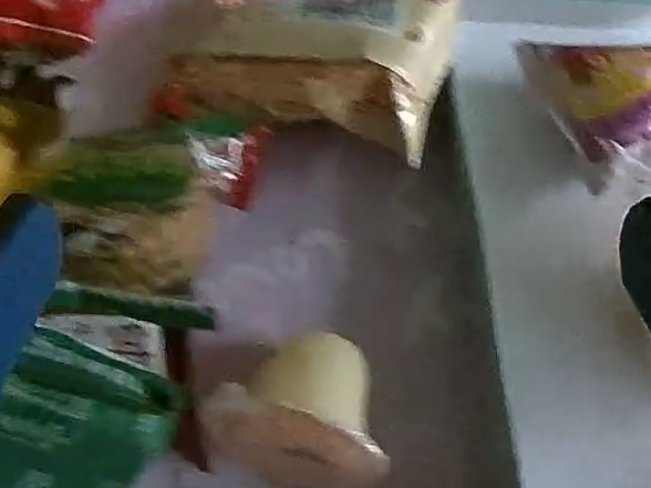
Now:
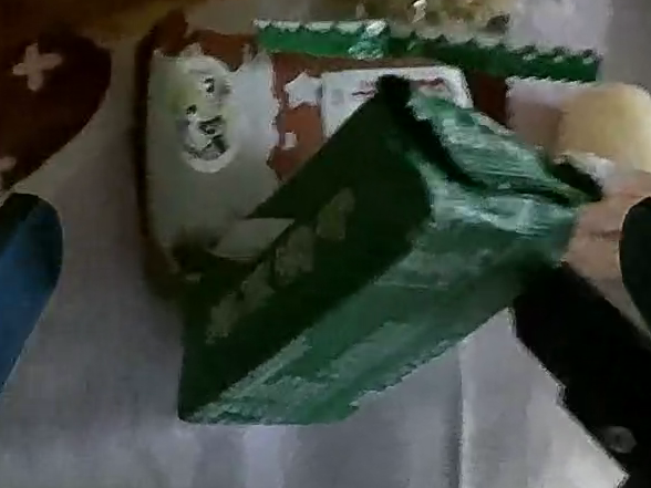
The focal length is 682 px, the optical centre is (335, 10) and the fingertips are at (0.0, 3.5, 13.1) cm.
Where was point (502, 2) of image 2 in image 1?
[181, 271]
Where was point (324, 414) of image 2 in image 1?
out of view
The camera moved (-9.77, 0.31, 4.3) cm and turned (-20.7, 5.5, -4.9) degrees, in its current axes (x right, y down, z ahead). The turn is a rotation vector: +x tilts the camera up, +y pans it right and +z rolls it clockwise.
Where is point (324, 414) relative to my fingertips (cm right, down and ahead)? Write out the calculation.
Match in image 1: out of view, so can't triangulate
Depth by eye ≈ 11.6 cm
Right of the camera ≈ -0.2 cm
Down from the camera ≈ 7.9 cm
From the fingertips = (right, down, depth) - fingertips = (-0.2, 7.9, 11.6) - (0.0, 3.5, 13.1) = (-0.2, 4.4, -1.5) cm
Between the fingers? no
